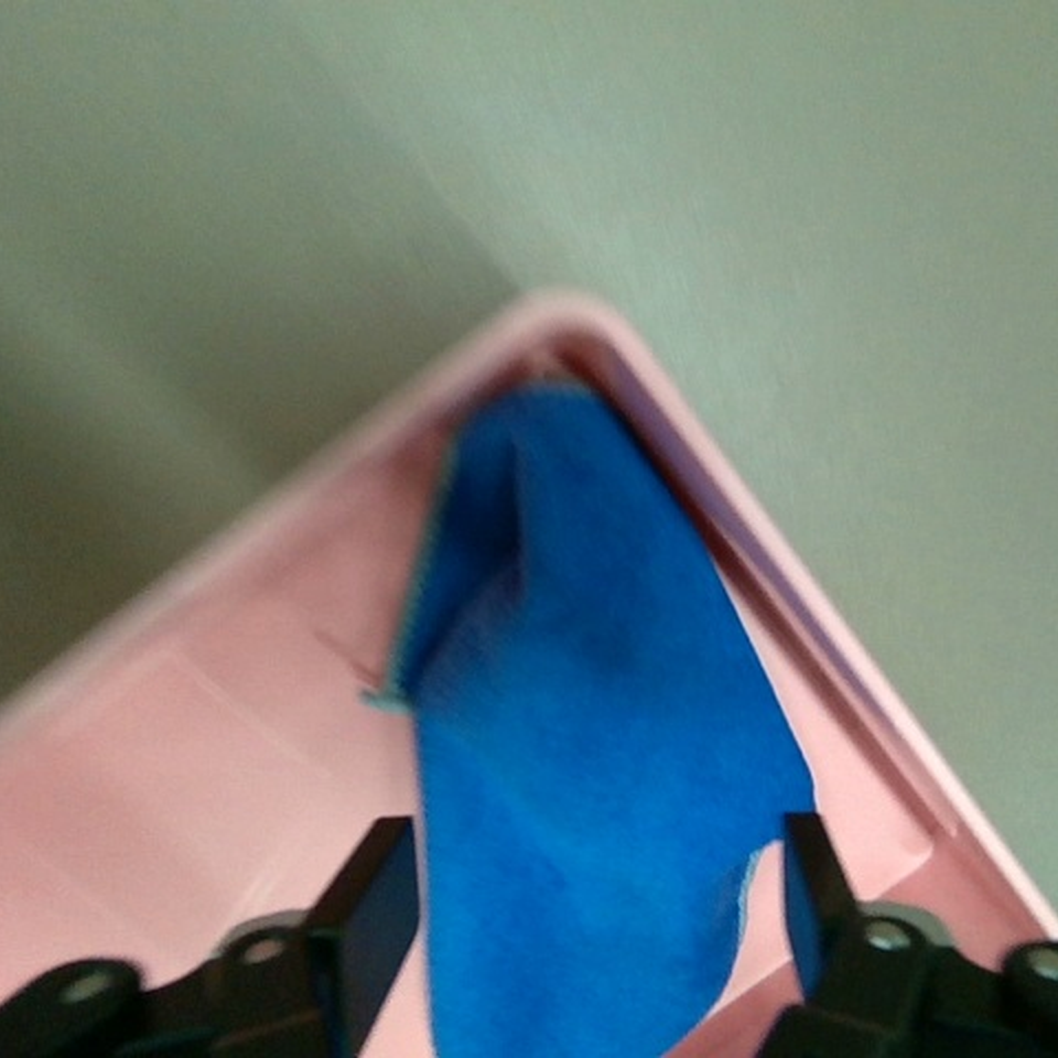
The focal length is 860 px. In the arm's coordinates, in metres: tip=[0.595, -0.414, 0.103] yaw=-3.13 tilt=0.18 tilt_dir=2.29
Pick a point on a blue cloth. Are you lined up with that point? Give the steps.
Blue cloth: pixel (611, 759)
Where the gripper would land: (583, 688)
Error right in the image ≈ 0.007 m
Error up in the image ≈ -0.021 m
Image right, in the arm's axes = (cos(yaw), sin(yaw)) = (cos(-3.13), sin(-3.13)) = (-1.000, -0.012)
Image up, in the arm's axes = (-sin(yaw), cos(yaw)) = (0.012, -1.000)
Move = error right × image right + error up × image up = 0.007 × (-1.000, -0.012) + (-0.021) × (0.012, -1.000) = (-0.007, 0.021) m
Target = tip + move = (0.595, -0.414) + (-0.007, 0.021) = (0.588, -0.393) m
Length of the move = √((-0.007)² + 0.021²) = 0.022 m
Lined up (within 0.02 m)? 0.022 ≥ 0.02, so no
